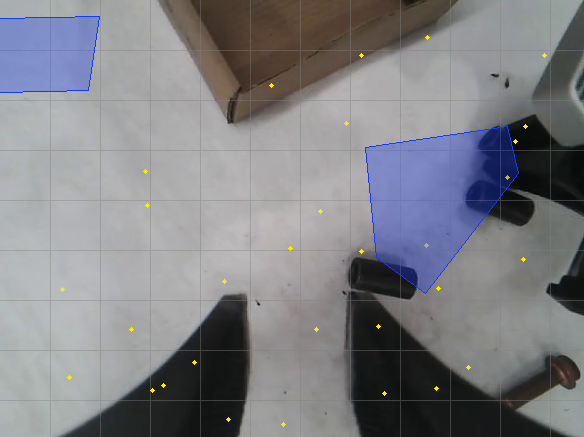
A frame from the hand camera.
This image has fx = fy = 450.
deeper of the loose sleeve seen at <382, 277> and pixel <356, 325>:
the loose sleeve seen at <382, 277>
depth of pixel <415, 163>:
27 cm
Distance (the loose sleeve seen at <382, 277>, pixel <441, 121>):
11 cm
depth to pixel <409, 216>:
27 cm
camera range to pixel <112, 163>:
24 cm
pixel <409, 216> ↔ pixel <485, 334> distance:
8 cm
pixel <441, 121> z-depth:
28 cm
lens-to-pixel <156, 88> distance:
25 cm
